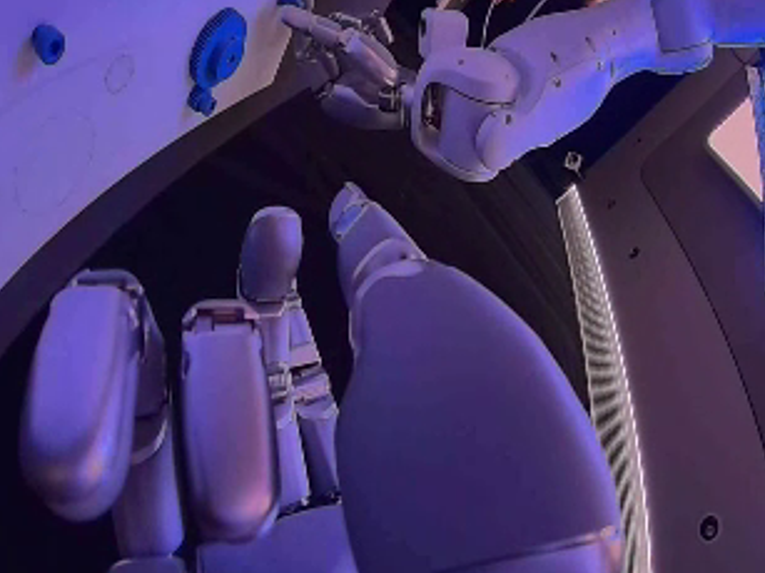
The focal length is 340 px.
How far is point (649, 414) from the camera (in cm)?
112.2
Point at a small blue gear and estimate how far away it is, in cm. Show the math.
Location: (215, 56)
Opposite edges: (191, 105), (236, 14)
Size in pixels = √((236 - 191)² + (105 - 14)²) = 102 px
Actual size ≈ 7.4 cm
Depth = focal length · actual size / size in pixels = 340 · 7.4 / 102 = 24.7 cm
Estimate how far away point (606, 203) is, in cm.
210.4
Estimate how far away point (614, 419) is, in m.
1.259
